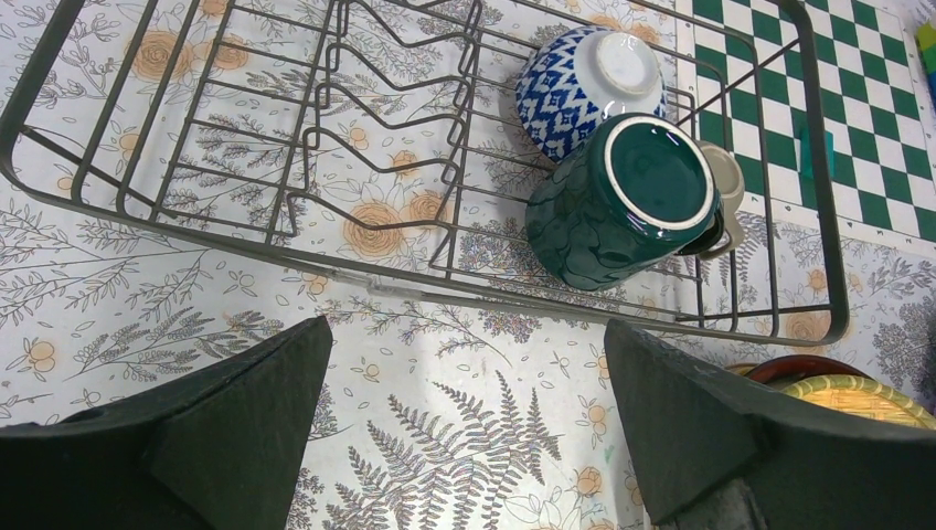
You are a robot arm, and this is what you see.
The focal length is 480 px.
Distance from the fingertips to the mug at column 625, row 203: 0.136m.
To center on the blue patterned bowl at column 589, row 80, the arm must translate right.
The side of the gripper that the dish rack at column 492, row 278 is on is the right.
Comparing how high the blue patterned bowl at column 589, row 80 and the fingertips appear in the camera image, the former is higher.
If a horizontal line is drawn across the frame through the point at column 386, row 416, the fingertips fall above it.
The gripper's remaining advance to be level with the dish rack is 0.127m.
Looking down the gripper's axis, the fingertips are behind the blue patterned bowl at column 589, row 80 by 0.215m.
